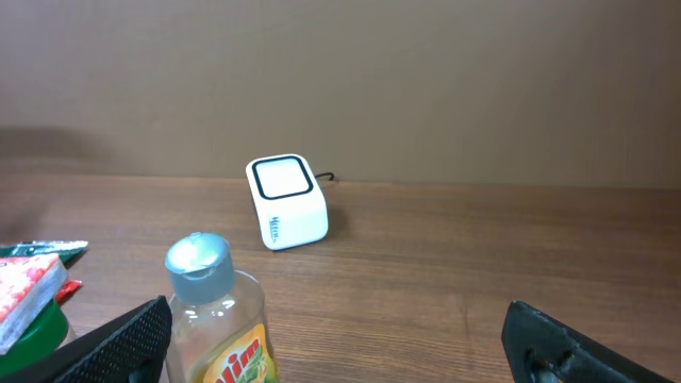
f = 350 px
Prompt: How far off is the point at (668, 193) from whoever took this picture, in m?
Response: 0.552 m

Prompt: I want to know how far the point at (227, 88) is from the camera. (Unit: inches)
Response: 23.7 in

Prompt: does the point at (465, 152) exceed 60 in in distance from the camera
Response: nope

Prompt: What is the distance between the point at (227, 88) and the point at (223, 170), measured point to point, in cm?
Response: 16.0 cm

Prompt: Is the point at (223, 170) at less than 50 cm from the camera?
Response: nope

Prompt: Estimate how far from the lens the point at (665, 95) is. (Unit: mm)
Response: 499 mm

